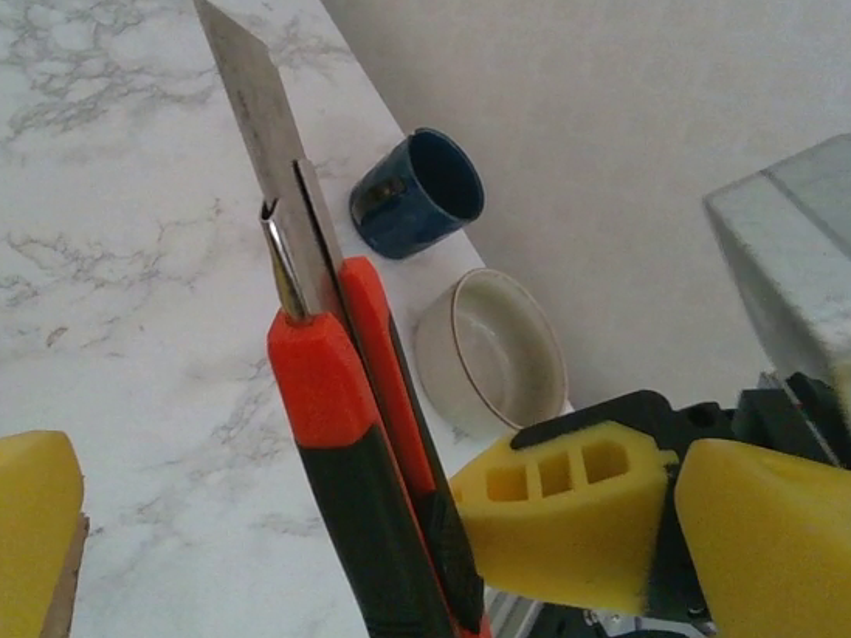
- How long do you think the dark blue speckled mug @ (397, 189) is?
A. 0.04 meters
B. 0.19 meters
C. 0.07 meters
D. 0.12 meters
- D
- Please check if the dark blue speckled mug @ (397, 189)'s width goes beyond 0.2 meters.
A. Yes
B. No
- B
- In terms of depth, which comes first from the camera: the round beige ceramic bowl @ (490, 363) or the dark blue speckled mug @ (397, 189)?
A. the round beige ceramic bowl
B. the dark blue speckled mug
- B
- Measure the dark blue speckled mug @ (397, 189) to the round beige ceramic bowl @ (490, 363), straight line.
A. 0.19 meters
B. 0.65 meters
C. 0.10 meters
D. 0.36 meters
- A
